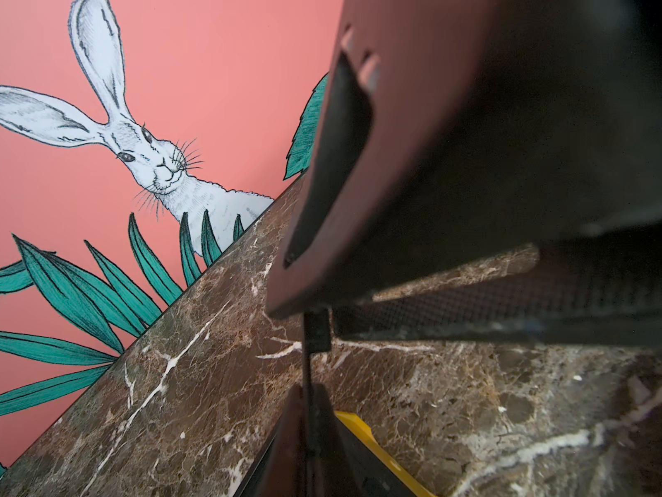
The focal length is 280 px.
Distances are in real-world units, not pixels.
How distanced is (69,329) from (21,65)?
0.302 m

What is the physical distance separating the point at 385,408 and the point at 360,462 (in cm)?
5.1

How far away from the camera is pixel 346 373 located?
24.1cm

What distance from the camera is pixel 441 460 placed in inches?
7.43

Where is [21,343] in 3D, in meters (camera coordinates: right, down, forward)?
(-0.405, 0.117, 0.334)

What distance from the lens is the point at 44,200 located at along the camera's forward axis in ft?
0.938

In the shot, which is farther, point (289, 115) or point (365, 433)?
point (289, 115)

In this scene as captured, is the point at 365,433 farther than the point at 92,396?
No

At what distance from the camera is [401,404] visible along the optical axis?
213 mm

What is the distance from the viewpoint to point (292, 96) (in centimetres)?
39.1

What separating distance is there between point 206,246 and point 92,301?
16.4cm

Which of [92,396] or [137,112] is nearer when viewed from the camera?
[137,112]

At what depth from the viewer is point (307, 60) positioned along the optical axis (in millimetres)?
381

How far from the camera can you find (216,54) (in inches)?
12.54

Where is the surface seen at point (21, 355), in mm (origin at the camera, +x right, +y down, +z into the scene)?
(-411, 133, 339)

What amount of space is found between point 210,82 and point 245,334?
287 millimetres

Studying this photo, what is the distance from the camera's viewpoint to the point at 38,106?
252 millimetres

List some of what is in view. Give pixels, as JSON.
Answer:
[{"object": "thin black plate", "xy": [306, 370]}]
